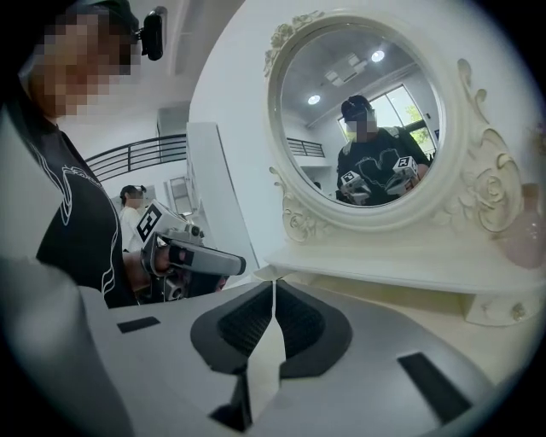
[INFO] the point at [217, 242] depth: 85.1 cm
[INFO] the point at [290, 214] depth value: 47.9 cm
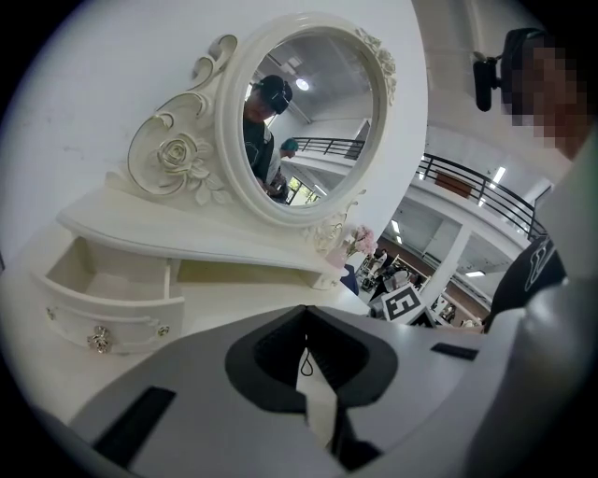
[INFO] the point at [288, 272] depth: 48.1 cm
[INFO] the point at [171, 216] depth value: 19.6 cm
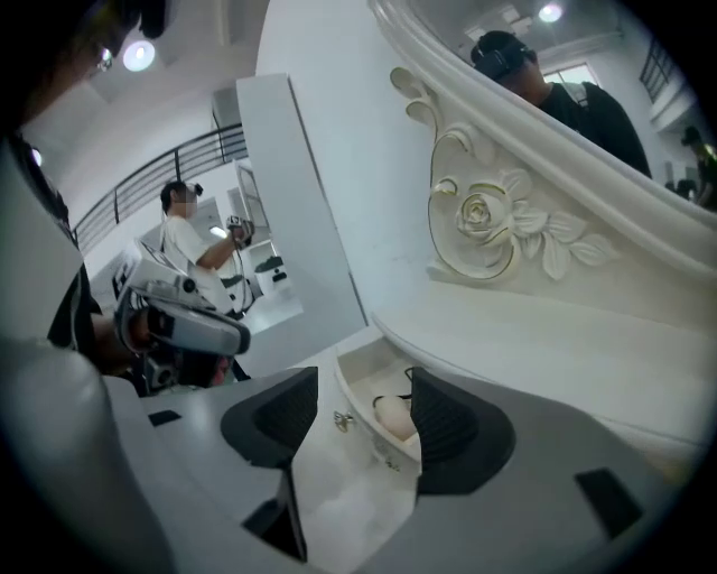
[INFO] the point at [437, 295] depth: 23.4 cm
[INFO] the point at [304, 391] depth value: 7.8 cm
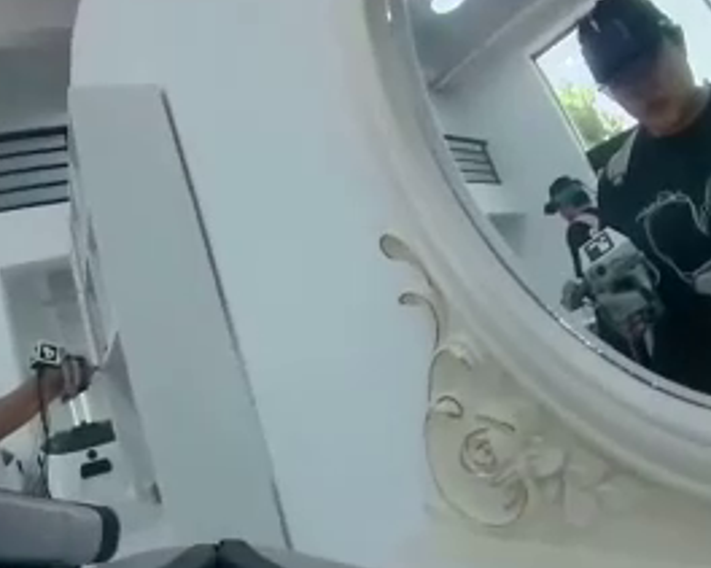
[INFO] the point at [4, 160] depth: 258.7 cm
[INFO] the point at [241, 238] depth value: 80.3 cm
